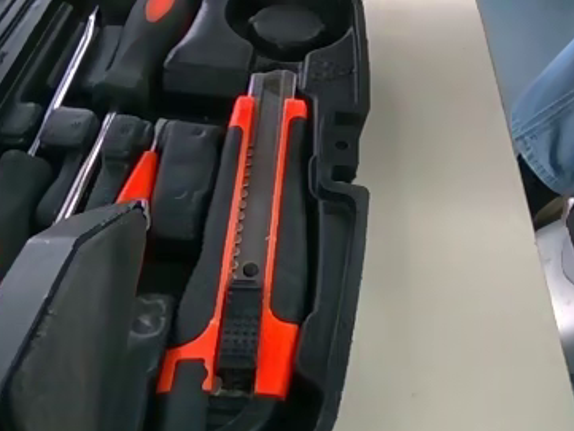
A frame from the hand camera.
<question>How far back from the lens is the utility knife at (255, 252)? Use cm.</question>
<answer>Approx. 20.0 cm</answer>
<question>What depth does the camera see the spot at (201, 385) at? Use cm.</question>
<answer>Approx. 17.6 cm</answer>
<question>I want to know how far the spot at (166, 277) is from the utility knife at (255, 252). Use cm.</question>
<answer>Approx. 3.2 cm</answer>
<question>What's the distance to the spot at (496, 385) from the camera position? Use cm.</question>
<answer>Approx. 19.9 cm</answer>
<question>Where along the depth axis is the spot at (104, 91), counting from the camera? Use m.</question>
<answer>Approx. 0.240 m</answer>
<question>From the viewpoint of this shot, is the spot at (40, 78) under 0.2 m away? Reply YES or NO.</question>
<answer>NO</answer>
